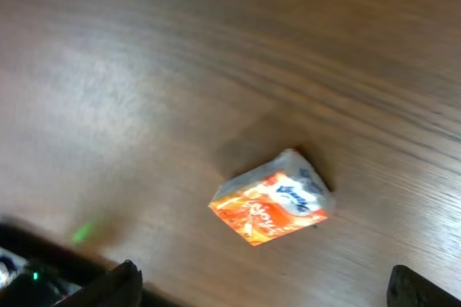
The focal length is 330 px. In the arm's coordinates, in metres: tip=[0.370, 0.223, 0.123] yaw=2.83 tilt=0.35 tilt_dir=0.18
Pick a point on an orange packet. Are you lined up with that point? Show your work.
Orange packet: at (276, 201)
Spot straight below the gripper: (328, 105)
Gap right in the image ≈ -0.024 m
Gap up in the image ≈ -0.059 m
Image right, in the arm's axes = (cos(yaw), sin(yaw)) = (cos(2.83), sin(2.83)) = (-0.952, 0.307)
Image up, in the arm's axes = (-sin(yaw), cos(yaw)) = (-0.307, -0.952)
Move = gap right × image right + gap up × image up = -0.024 × (-0.952, 0.307) + (-0.059) × (-0.307, -0.952) = (0.041, 0.049) m
Goal = tip + move = (0.370, 0.223) + (0.041, 0.049) = (0.411, 0.272) m
Length of the move = √(0.041² + 0.049²) = 0.064 m
Lined up (within 0.02 m)? 0.064 ≥ 0.02, so no
